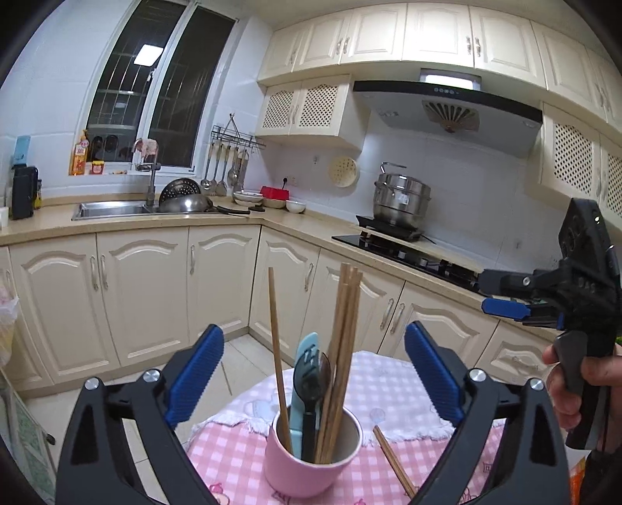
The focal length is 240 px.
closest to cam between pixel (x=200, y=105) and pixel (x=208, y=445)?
Pixel (x=208, y=445)
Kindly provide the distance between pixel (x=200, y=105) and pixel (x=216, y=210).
35.1 inches
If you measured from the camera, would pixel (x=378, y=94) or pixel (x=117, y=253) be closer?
Pixel (x=117, y=253)
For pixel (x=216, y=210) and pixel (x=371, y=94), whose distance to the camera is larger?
Pixel (x=216, y=210)
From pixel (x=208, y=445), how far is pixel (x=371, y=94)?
51.8 inches
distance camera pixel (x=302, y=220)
58.4 inches
